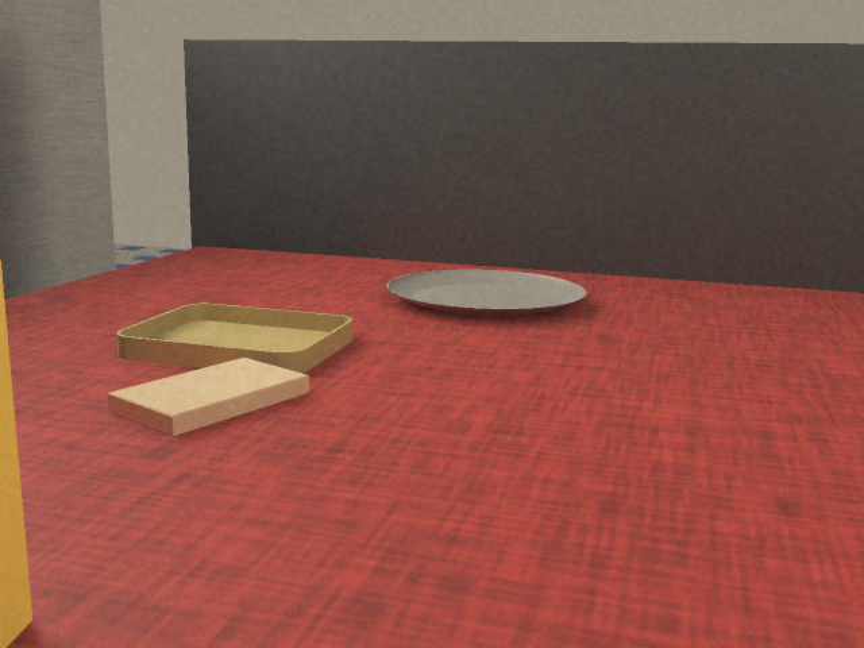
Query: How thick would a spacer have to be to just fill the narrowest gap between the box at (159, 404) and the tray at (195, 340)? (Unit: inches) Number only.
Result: 0.2
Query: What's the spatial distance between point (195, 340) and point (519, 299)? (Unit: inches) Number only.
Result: 12.4
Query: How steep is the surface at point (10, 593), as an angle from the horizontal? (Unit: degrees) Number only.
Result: 90
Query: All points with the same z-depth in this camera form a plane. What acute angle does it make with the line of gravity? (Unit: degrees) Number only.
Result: 14
